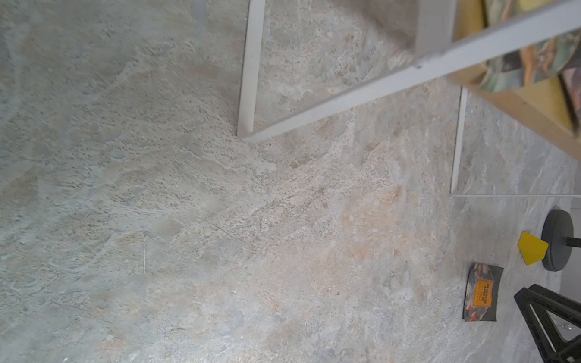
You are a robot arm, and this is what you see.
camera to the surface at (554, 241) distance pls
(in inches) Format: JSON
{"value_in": 19.2}
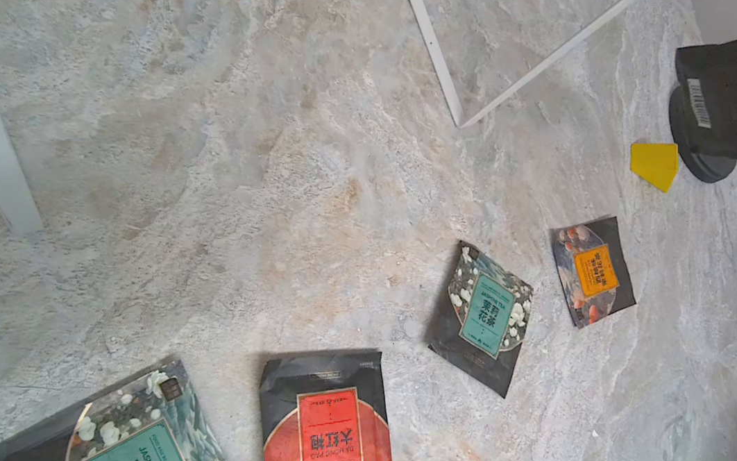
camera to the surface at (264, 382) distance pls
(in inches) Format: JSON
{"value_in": 9.8}
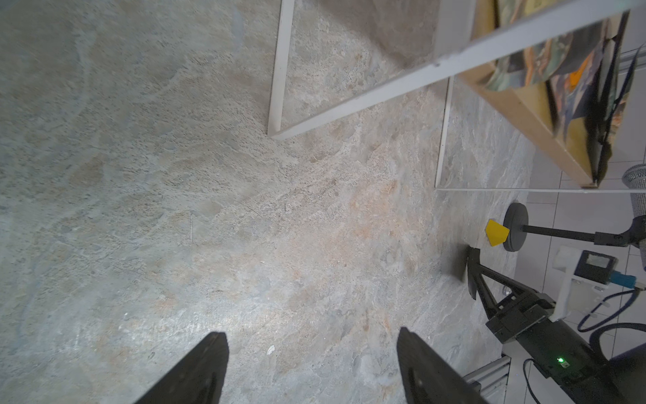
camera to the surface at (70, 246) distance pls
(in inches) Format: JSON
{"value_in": 5.5}
